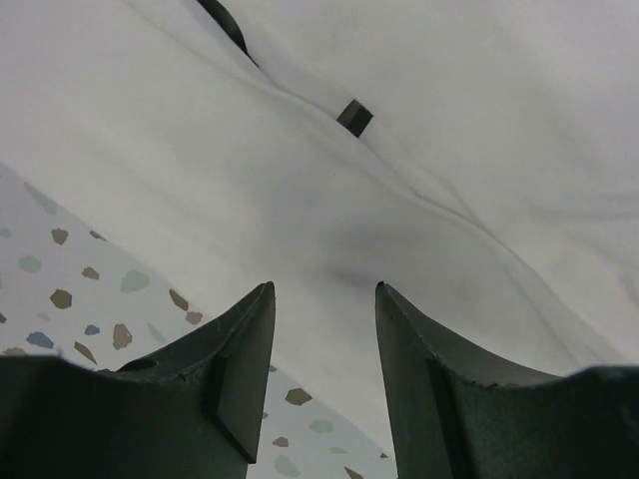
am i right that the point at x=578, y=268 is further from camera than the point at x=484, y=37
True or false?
True

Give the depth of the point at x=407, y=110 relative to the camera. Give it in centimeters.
About 14.7 cm

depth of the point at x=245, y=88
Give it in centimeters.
About 15.4 cm

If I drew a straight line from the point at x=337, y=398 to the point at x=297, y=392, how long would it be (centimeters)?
About 2.3 cm

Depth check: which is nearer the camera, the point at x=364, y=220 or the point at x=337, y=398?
The point at x=364, y=220

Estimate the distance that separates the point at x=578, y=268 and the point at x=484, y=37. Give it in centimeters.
About 9.9 cm

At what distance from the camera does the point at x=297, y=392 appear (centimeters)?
About 21.9 cm

